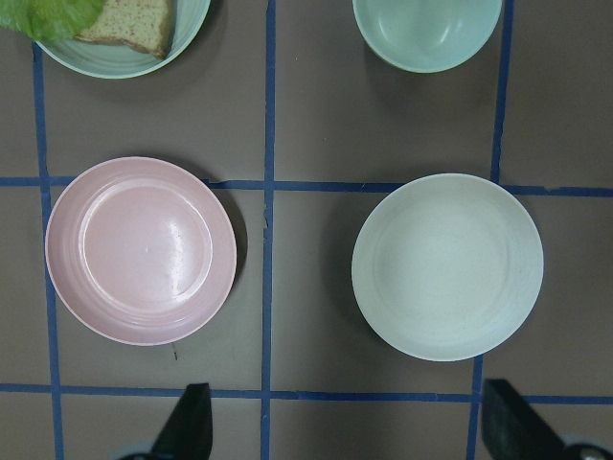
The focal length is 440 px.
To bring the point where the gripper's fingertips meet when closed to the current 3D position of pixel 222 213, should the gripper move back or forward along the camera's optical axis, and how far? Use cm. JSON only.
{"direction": "forward", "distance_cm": 31.0}

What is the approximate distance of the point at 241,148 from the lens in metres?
0.478

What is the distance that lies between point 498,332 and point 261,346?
263mm

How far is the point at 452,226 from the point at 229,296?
0.259 m

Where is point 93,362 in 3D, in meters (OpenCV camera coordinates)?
(-0.252, 0.155, 0.513)

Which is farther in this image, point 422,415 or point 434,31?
point 422,415

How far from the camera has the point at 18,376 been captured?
1.692 feet

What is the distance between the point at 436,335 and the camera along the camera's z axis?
0.494m

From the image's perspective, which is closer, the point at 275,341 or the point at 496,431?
the point at 496,431

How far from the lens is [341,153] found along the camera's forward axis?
47.8 centimetres

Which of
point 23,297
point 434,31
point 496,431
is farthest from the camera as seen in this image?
point 23,297

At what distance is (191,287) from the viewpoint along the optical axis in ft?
1.635

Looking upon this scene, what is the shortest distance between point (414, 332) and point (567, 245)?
0.194 metres

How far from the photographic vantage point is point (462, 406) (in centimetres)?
51.7

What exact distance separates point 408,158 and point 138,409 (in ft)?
1.392

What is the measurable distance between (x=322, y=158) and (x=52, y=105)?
294 millimetres

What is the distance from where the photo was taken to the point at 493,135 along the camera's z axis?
474 millimetres

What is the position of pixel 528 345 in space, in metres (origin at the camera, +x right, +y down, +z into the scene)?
(0.249, 0.133, 0.506)

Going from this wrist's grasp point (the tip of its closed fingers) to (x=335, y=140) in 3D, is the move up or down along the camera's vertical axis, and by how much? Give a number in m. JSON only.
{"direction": "up", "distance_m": 0.154}

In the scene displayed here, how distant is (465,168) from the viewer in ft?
1.570

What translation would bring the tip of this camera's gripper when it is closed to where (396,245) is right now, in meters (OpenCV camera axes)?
(0.081, -0.040, 0.323)

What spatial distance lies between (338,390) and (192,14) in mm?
436

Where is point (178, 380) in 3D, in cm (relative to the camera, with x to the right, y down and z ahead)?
(-15.4, 17.7, 51.5)

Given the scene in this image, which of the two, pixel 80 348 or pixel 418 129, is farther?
pixel 80 348

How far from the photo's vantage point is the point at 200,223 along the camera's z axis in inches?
19.20

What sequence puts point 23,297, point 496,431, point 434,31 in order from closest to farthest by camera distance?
point 496,431 < point 434,31 < point 23,297

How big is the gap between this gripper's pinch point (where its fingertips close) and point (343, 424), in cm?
40.0
